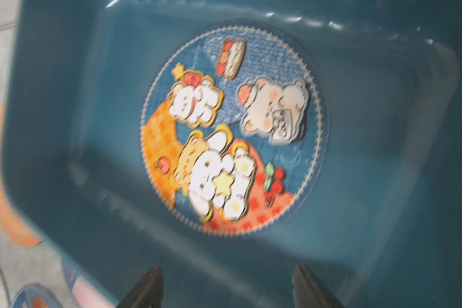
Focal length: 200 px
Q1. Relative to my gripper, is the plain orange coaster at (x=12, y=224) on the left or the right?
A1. left

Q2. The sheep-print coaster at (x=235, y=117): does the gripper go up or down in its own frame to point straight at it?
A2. up

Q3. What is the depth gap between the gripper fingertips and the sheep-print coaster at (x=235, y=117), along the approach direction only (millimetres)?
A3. about 111 millimetres

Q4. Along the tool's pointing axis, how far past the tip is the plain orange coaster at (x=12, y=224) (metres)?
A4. about 0.18 metres

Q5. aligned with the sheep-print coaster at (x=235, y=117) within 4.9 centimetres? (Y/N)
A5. Y

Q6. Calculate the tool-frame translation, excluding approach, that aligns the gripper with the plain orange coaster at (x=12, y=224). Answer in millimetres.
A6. 361 millimetres left; 151 millimetres down

